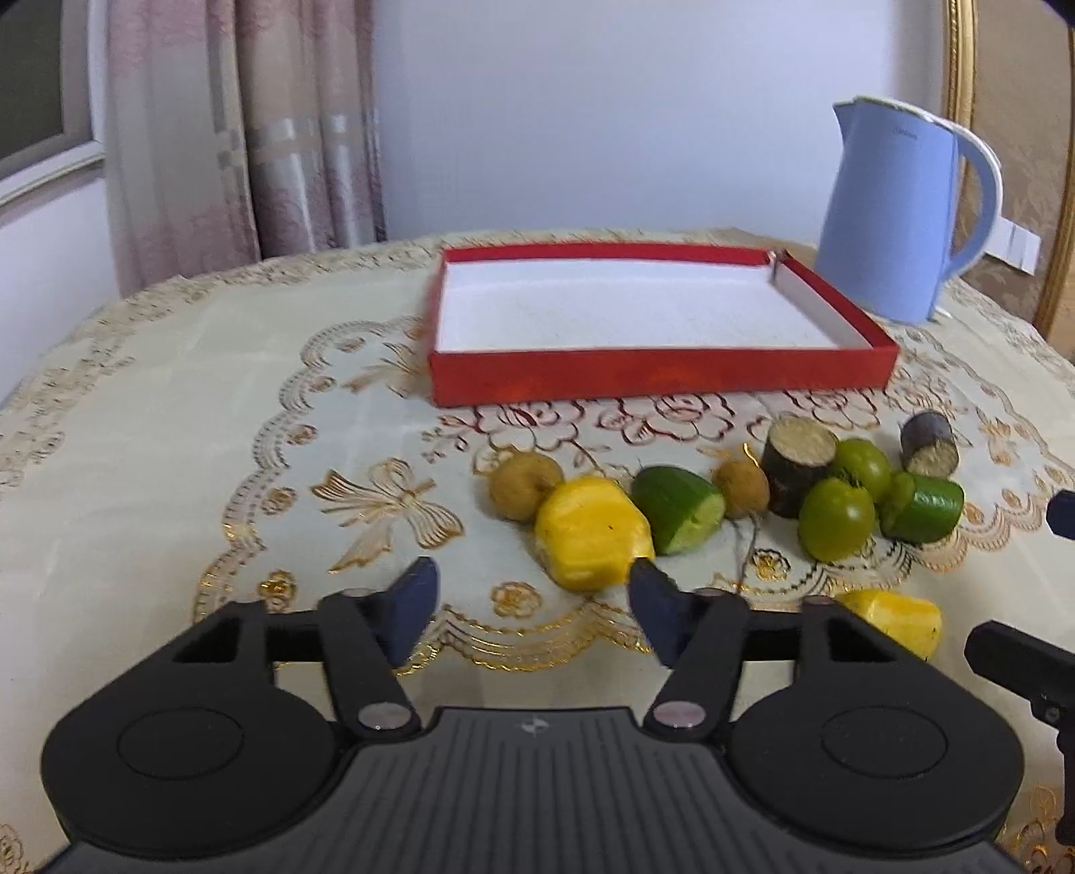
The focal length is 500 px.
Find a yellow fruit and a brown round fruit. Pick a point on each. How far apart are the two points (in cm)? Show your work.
Yellow fruit: pixel (591, 532), depth: about 17.9 cm
Brown round fruit: pixel (521, 483), depth: about 19.8 cm
Difference in the image plane: about 3.1 cm
Depth difference = 19.8 - 17.9 = 1.9 cm
Distance = sqrt(difference in the image plane^2 + depth difference^2) = sqrt(3.1^2 + 1.9^2) = 3.6 cm
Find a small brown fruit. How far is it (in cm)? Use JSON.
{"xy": [740, 481], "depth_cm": 20.0}
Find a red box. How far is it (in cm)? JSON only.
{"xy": [535, 320], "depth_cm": 35.0}
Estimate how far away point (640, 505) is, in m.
0.194
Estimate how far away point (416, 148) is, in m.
1.055
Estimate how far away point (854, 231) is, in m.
0.401
